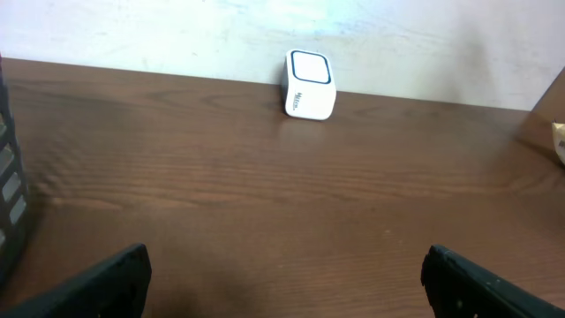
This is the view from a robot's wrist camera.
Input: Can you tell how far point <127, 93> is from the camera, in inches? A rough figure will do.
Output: 18 in.
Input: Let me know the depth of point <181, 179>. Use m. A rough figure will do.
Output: 0.33 m.
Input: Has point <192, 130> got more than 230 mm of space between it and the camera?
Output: Yes.
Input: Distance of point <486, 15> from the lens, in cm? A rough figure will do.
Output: 65 cm.
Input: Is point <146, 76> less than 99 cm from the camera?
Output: Yes.
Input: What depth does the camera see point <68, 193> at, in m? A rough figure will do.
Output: 0.28 m.
